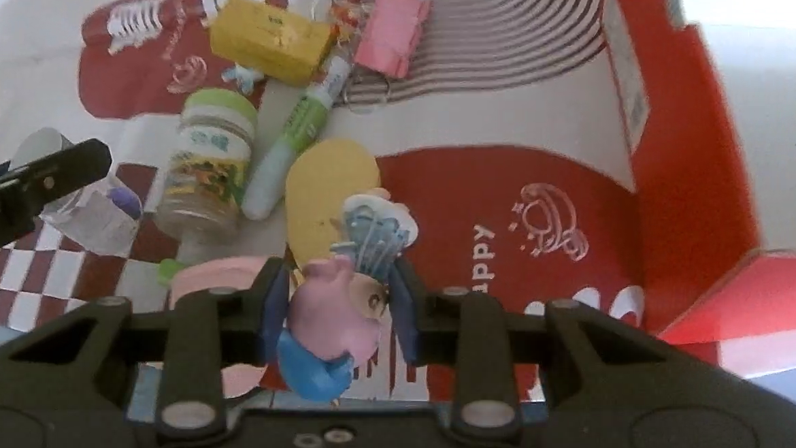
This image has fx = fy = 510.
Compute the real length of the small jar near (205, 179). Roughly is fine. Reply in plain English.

About 0.08 m, I think.

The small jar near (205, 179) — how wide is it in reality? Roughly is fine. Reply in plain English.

I'd say 0.04 m.

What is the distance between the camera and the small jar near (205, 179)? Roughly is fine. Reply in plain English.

Roughly 0.25 m.

